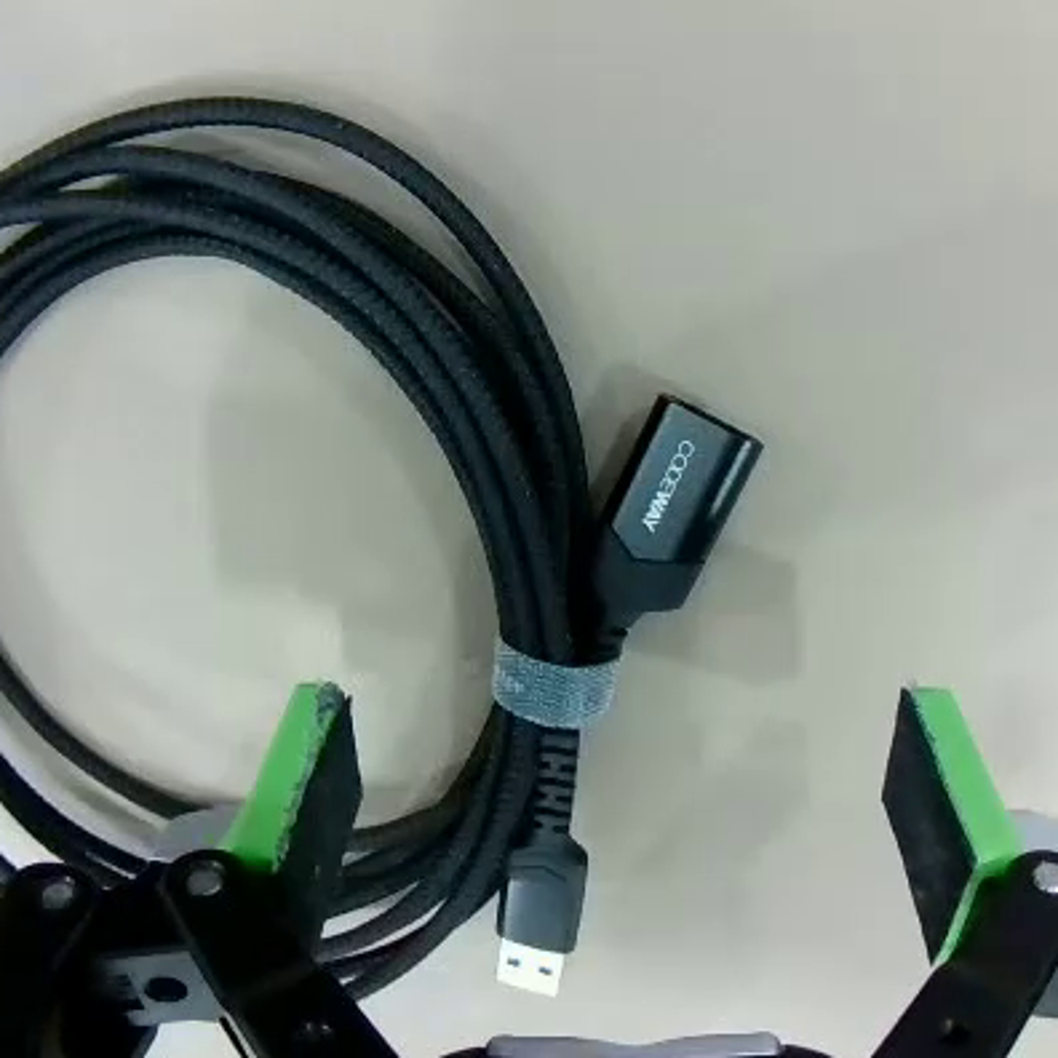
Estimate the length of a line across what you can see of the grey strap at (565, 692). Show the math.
True size ~ 1.9 cm
Endpoints: (491, 682), (610, 699)
Size in the image = sqrt((610 - 491)**2 + (699 - 682)**2) = 120 px
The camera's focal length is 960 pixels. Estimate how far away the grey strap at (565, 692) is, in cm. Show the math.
Depth = focal length * true size / size in the image = 960 * 1.9 / 120 = 15.2 cm
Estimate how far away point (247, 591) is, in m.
0.158
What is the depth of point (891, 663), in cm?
16.4
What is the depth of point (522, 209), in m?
0.142
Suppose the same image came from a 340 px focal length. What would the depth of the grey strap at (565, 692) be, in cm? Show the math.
Depth = focal length * true size / size in the image = 340 * 1.9 / 120 = 5.4 cm
